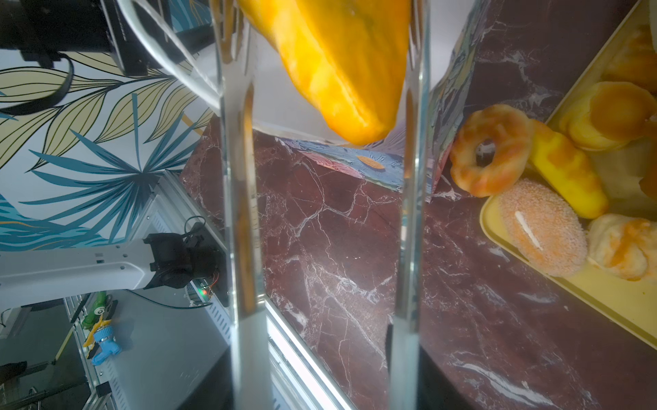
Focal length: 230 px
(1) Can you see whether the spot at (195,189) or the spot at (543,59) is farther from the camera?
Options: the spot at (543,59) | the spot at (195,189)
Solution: the spot at (195,189)
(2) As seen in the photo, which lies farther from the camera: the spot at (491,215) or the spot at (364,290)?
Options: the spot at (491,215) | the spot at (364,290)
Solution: the spot at (364,290)
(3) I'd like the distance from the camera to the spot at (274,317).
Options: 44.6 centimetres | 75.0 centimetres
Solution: 44.6 centimetres
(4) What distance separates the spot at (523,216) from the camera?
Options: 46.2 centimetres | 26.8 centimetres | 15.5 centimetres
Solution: 26.8 centimetres
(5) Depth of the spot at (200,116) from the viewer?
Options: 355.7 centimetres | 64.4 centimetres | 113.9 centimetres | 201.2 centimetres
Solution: 64.4 centimetres
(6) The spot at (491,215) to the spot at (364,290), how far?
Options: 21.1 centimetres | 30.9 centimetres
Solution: 21.1 centimetres
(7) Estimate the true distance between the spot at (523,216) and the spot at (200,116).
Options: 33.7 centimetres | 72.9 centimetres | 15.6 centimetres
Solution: 72.9 centimetres
